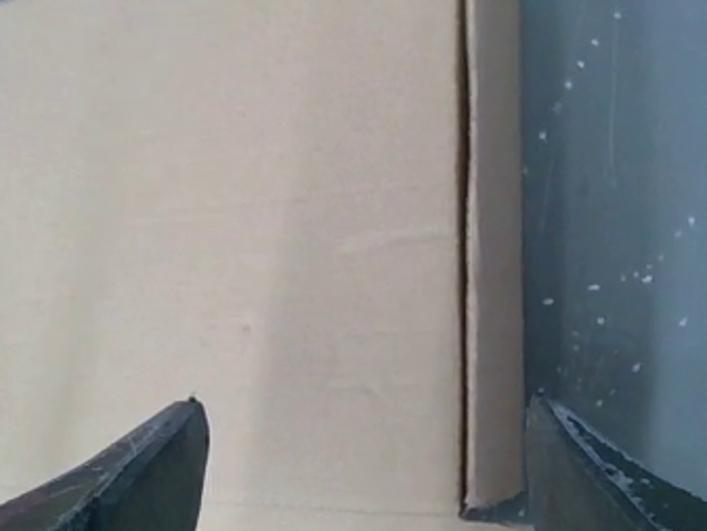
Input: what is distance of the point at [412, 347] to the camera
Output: about 23.0 cm
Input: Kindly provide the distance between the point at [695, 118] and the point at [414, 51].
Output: about 9.9 cm
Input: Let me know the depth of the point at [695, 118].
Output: about 26.8 cm
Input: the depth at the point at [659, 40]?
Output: about 27.7 cm
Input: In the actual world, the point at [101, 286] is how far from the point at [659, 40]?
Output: about 20.6 cm
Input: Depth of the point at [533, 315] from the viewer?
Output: about 28.0 cm
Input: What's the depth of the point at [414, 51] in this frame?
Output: about 24.5 cm
